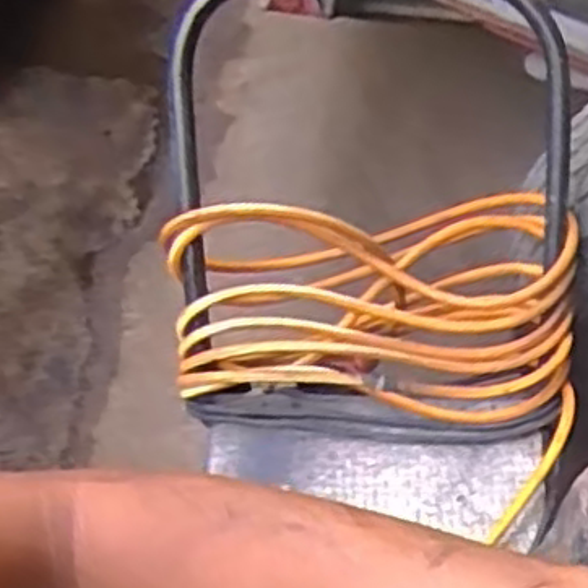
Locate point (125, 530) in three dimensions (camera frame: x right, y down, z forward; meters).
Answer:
(-0.057, 0.082, 0.339)

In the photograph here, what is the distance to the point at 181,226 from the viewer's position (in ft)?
3.58

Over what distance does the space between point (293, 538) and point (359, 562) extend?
25 mm

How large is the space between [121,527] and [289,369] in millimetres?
765

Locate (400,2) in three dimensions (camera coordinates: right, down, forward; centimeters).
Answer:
(16.2, -42.3, 148.0)

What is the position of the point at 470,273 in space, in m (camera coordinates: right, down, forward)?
(0.213, -0.024, 1.161)

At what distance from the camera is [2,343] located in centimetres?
170.6

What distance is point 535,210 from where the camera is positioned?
1142 millimetres

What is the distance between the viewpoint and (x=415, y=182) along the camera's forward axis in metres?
1.90

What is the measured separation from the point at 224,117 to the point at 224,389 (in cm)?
89.3

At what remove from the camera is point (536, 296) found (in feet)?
3.48

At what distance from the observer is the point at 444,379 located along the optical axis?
111.4 centimetres

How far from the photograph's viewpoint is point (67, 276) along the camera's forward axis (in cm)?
176.4

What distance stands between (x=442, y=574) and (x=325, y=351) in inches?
31.36

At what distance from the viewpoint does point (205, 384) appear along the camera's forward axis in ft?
3.68

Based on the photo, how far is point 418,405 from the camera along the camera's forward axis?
43.84 inches
